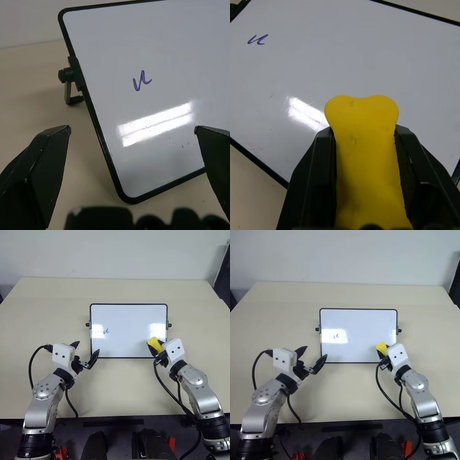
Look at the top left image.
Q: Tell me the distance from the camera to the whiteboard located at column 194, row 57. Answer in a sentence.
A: The whiteboard located at column 194, row 57 appears at a camera distance of 0.194 m.
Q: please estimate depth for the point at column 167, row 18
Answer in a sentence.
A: The distance from the camera to the point at column 167, row 18 is 0.204 m.
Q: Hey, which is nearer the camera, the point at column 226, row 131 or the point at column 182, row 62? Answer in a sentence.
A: Depth-wise, of the point at column 226, row 131 and the point at column 182, row 62, the nearer is the point at column 226, row 131.
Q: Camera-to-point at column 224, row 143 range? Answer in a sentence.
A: The camera sees the point at column 224, row 143 at a depth of 0.077 m.
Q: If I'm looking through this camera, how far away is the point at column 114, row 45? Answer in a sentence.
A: The distance from the camera to the point at column 114, row 45 is 0.180 m.
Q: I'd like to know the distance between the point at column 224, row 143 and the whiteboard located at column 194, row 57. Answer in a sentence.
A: The actual distance between the point at column 224, row 143 and the whiteboard located at column 194, row 57 is close to 0.142 m.
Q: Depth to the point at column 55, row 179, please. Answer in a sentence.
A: Measured from the camera, the point at column 55, row 179 is 0.079 m away.
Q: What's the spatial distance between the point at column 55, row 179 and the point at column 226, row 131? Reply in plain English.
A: Straight-line distance, the point at column 55, row 179 to the point at column 226, row 131: 0.079 m.
